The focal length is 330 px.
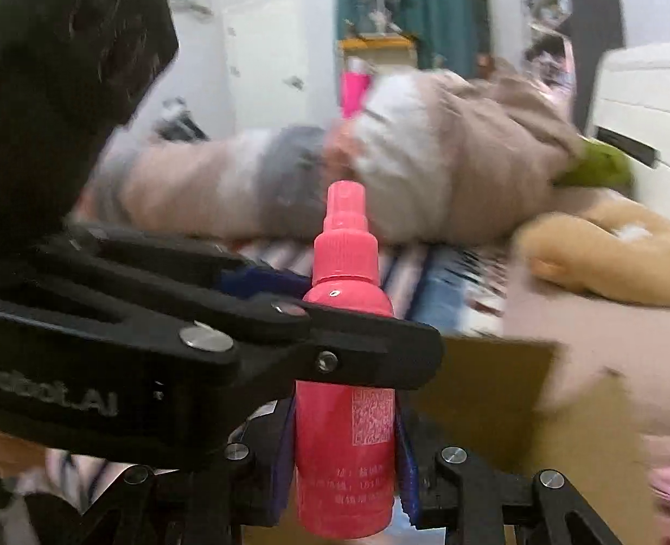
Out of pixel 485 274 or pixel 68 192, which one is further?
pixel 485 274

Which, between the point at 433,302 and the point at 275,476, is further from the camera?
the point at 433,302

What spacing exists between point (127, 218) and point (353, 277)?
930 millimetres

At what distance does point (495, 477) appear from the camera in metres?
0.059

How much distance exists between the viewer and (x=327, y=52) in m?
2.616

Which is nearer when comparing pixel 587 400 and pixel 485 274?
pixel 587 400

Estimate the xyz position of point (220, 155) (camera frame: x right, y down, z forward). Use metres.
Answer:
(-0.263, -0.275, 0.712)

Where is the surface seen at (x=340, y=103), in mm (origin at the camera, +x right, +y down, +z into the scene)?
(46, -1585, 2850)

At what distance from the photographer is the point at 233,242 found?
2.547 feet

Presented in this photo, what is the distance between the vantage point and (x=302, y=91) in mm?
2908

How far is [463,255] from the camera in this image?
0.647 metres

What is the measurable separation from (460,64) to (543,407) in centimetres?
280.3

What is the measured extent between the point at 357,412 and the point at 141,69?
125 millimetres

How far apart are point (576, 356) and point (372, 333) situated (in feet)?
1.028

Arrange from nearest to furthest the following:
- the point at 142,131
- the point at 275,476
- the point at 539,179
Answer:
the point at 275,476
the point at 539,179
the point at 142,131

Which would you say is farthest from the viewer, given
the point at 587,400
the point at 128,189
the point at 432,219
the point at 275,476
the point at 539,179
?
the point at 128,189

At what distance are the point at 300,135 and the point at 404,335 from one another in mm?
702

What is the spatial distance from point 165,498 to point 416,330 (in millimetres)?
72

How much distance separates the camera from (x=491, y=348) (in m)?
0.180

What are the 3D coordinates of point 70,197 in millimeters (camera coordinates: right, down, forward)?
(-79, -25, 76)

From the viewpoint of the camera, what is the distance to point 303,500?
84mm

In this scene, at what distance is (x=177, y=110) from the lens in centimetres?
224.1

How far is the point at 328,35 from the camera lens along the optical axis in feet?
8.276
